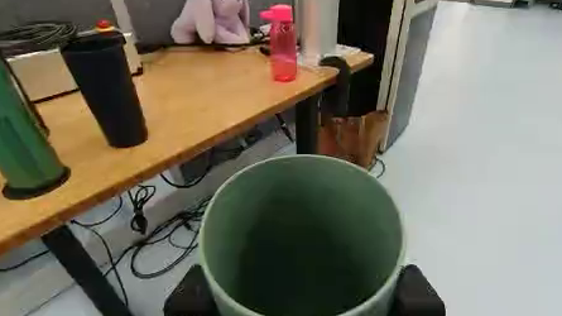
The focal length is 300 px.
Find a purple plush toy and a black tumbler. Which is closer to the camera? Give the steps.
Purple plush toy: at (212, 10), depth ≈ 92.1 cm
Black tumbler: at (105, 90), depth ≈ 48.1 cm
Depths: 48.1 < 92.1
Closer to the camera: black tumbler
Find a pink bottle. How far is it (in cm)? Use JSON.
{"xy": [282, 47], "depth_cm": 75.0}
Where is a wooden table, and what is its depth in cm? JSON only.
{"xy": [195, 95], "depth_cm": 72.6}
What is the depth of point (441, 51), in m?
3.437
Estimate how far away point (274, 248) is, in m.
0.167
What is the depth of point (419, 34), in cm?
157.8
